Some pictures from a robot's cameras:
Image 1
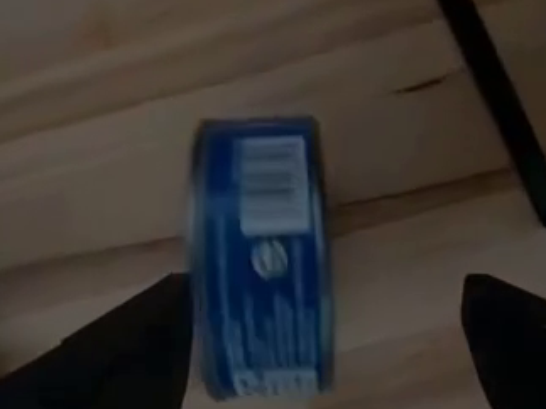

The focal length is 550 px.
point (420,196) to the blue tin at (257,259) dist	9.7 cm
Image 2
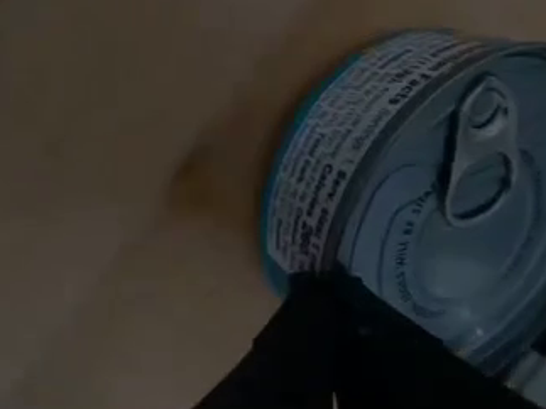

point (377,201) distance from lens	11.5 cm
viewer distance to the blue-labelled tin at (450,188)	12.3 cm
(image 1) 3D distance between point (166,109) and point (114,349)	14.8 cm
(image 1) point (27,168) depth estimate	21.6 cm
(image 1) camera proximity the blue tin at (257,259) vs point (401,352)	the blue tin at (257,259)
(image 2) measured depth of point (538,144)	13.1 cm
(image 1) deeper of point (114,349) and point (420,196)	point (420,196)
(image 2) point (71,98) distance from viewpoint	10.4 cm
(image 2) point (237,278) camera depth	13.8 cm
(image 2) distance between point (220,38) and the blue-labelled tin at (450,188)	6.0 cm
